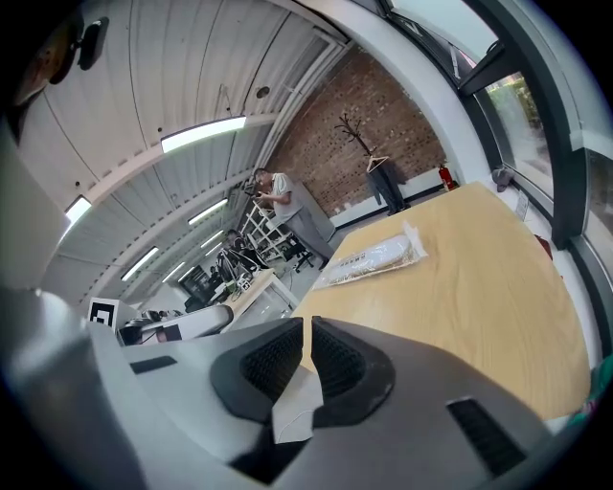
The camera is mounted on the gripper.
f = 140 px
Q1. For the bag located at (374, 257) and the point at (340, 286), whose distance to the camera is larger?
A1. the point at (340, 286)

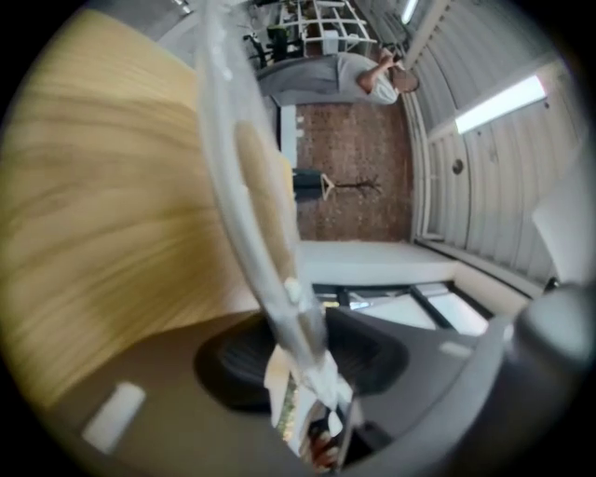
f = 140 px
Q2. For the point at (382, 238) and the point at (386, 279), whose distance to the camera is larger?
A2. the point at (382, 238)

